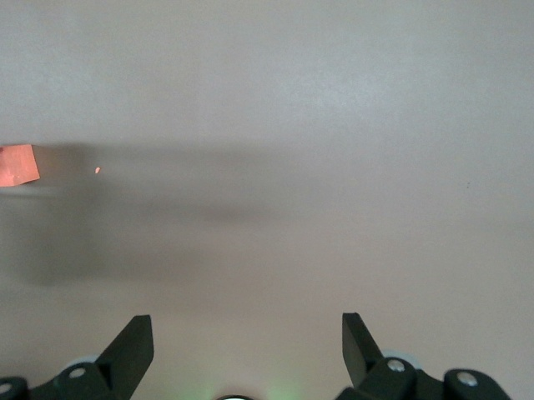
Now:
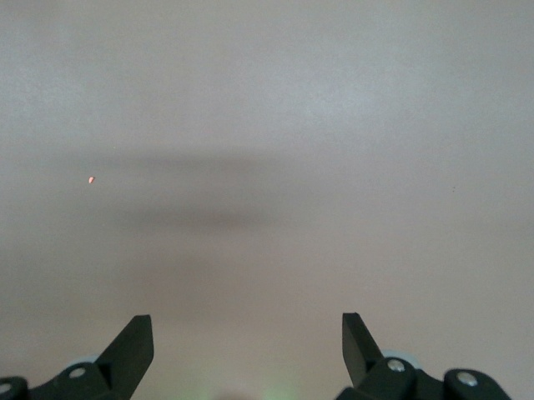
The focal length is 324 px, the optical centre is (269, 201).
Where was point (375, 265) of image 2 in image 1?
[385, 262]
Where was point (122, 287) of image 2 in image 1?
[127, 279]
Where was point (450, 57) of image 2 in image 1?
[470, 47]
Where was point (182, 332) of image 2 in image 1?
[187, 326]
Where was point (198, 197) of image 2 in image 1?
[206, 190]
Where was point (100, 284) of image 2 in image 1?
[105, 276]
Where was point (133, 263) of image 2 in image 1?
[138, 256]
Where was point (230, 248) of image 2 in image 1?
[237, 242]
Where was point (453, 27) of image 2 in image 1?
[474, 16]
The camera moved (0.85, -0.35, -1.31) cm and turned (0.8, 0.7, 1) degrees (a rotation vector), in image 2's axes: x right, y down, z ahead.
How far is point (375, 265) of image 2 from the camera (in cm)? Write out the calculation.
Match in image 1: (385, 262)
Lens distortion: small
Without the rotation = (385, 262) rotated by (-0.8, -0.7, -1) degrees = (382, 264)
Disparity in x = 382 - 375 = 7 px, too small to triangulate
Depth ≈ 60.9 cm
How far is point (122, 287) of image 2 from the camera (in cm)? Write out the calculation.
Match in image 1: (127, 279)
Lens distortion: small
Without the rotation = (127, 279) rotated by (-0.8, -0.7, -1) degrees = (123, 287)
Disparity in x = 123 - 122 = 1 px, too small to triangulate
Depth ≈ 63.4 cm
